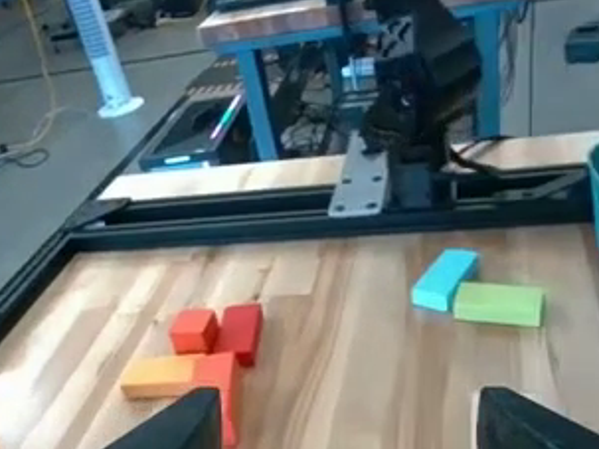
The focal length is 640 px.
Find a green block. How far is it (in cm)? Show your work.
Pixel: (495, 303)
Edge pixels: (456, 300), (542, 308)
Size in the image = √((542 − 456)² + (308 − 300)²) = 86 px
Actual size ≈ 6.1 cm
Distance = focal length × actual size ÷ size in the image = 640 × 6.1 ÷ 86 = 45.4 cm
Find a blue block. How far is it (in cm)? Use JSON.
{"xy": [455, 264], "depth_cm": 51.0}
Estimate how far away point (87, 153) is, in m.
3.534
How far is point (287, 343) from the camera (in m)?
0.496
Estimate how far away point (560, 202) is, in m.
0.548
